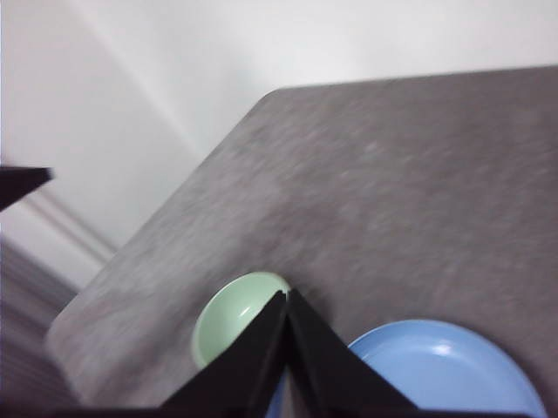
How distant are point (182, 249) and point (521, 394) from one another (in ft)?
1.867

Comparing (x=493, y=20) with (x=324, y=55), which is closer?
(x=493, y=20)

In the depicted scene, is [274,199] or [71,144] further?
[71,144]

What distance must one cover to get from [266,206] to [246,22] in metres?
0.491

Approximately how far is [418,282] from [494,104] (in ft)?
1.102

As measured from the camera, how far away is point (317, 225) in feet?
2.007

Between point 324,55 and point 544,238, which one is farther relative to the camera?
point 324,55

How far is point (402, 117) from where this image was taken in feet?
2.312

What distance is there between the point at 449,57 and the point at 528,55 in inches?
5.01

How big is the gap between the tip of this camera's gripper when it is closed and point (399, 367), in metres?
0.329

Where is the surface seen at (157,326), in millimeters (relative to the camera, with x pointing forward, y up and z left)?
(621, -187, 202)

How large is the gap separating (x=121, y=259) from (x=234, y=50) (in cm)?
59.9

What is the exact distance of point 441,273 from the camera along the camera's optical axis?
0.457m

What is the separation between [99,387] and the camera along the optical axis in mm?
587

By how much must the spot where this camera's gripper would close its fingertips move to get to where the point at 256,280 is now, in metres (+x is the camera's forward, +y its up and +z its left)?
(0.412, -0.070, 0.041)

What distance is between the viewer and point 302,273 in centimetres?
55.9

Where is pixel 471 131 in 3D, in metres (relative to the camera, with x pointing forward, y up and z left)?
(0.599, 0.117, -0.280)

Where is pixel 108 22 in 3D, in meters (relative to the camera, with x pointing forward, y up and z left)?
(1.045, 0.492, 0.470)

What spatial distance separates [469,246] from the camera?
46.5cm

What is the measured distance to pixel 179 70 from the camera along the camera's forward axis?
1.138 m

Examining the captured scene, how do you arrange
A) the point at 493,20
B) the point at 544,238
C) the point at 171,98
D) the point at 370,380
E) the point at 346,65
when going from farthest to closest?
the point at 171,98 > the point at 346,65 > the point at 493,20 > the point at 544,238 > the point at 370,380

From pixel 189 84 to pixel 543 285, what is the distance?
102.7cm

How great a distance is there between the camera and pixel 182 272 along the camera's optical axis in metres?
0.688

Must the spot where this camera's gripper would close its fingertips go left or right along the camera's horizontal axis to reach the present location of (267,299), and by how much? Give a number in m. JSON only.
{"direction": "left", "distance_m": 0.026}

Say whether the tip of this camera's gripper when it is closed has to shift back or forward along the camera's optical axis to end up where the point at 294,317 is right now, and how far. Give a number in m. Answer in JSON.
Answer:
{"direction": "back", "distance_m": 0.024}

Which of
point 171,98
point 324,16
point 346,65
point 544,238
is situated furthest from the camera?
point 171,98

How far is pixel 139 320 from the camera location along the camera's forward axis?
65.0cm
